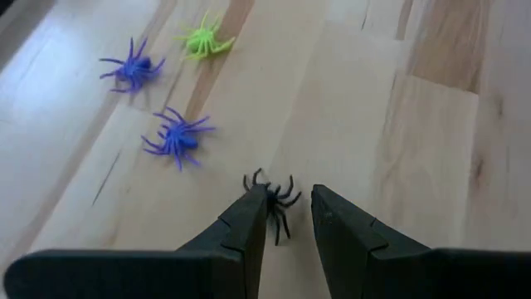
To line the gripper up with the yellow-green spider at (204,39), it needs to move 46mm left.
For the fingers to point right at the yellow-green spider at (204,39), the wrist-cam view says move up.
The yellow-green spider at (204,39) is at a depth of 153mm.
